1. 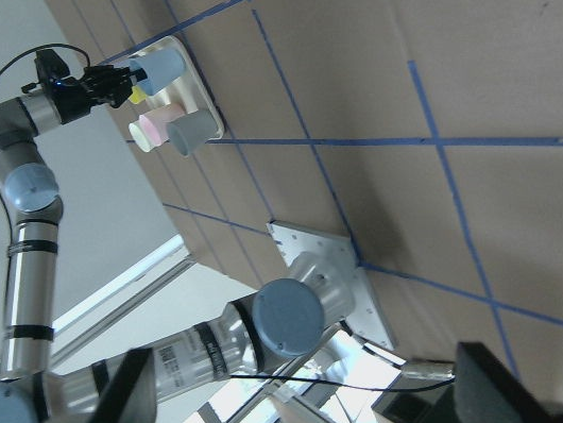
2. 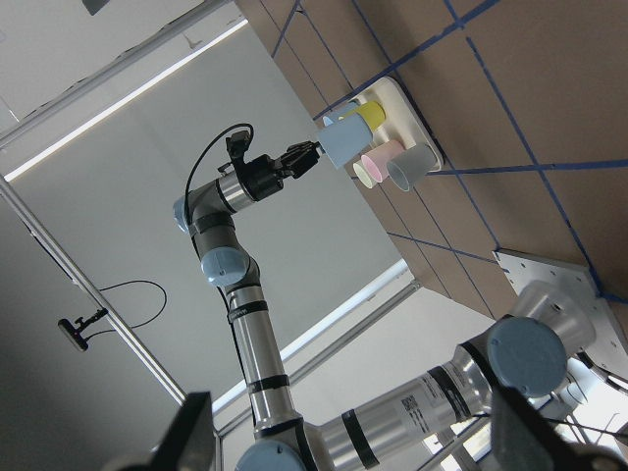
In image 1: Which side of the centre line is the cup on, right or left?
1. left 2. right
1
